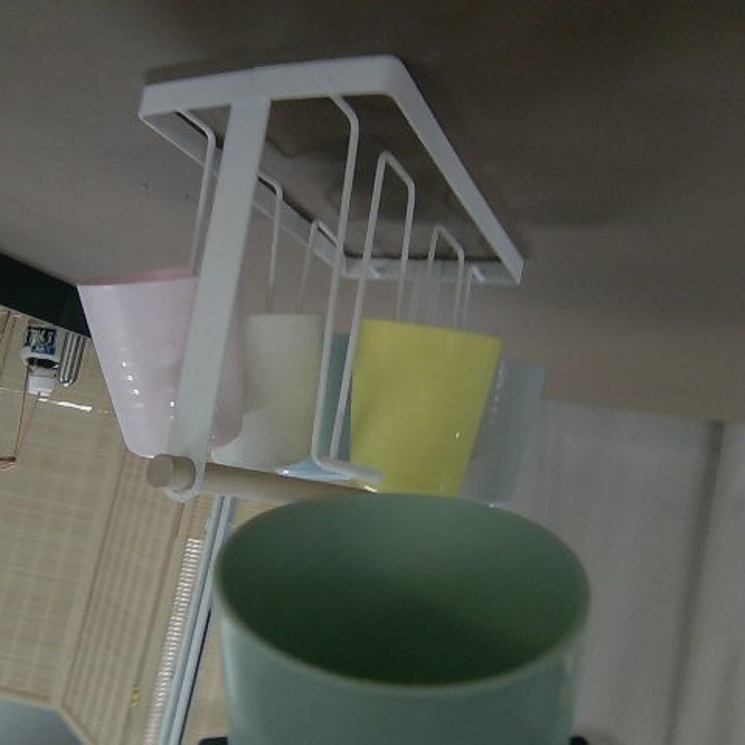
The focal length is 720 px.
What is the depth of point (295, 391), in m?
0.385
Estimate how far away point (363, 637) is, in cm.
19.1
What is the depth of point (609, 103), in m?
0.282
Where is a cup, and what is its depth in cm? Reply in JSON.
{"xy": [393, 620], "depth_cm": 19.0}
